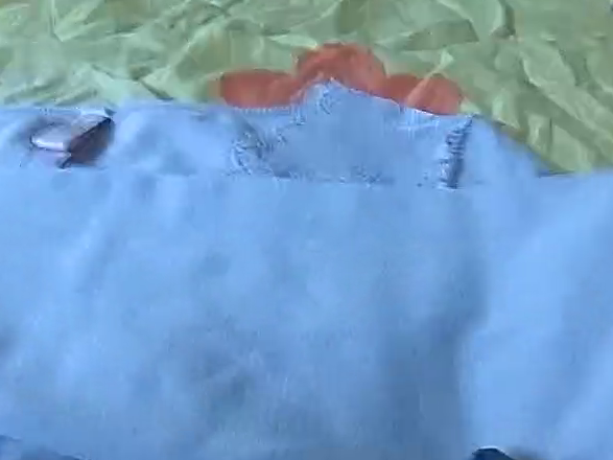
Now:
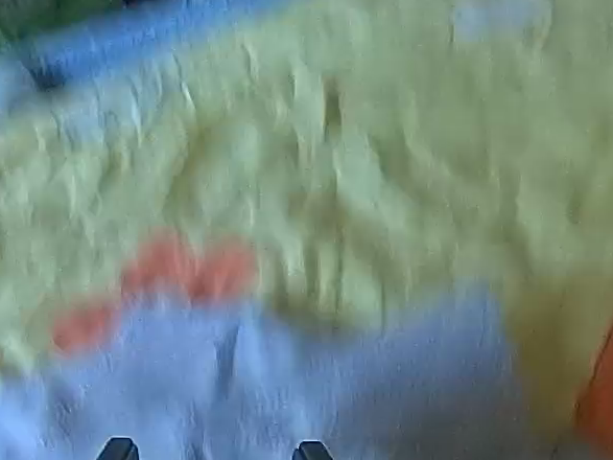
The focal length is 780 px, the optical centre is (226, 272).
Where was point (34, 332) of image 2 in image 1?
[187, 69]
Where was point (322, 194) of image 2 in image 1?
[510, 69]
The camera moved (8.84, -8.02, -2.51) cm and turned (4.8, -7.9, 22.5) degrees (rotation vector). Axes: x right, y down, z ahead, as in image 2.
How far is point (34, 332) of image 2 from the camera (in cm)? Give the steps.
Same point in image 1: (187, 69)
Lens distortion: small
Corrected for the turn = (187, 69) rotated by (-4.8, 7.9, -22.5) degrees = (231, 145)
Disparity in x = 231 − 34 = 197 px
Pixels from centre = 231 − 226 = 5 px
Depth = (focal length × move right − pixels from centre × move ahead) ÷ disparity = (780 × 8.84 − 5 × (-2.51)) ÷ 197 = (6895.2 − (-12.55)) ÷ 197 = 6907.75 ÷ 197 = 35.1 cm
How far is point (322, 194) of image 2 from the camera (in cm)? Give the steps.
Same point in image 1: (510, 69)
Lens distortion: too large to triangulate
Estimated depth ≈ 33.8 cm
